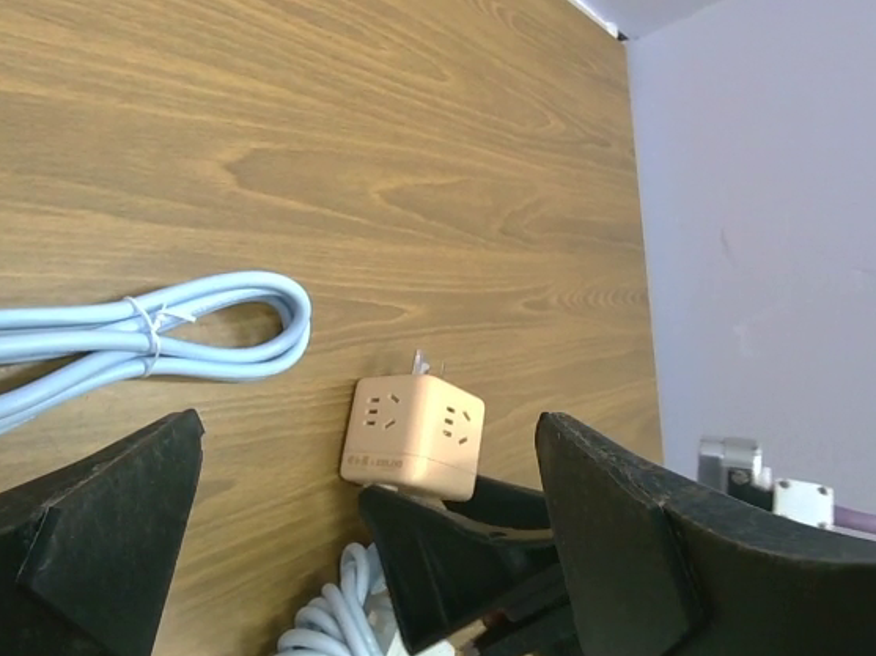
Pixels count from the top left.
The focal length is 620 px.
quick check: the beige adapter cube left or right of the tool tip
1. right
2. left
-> 1
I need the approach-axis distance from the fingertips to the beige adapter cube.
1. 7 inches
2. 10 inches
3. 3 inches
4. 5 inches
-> 3
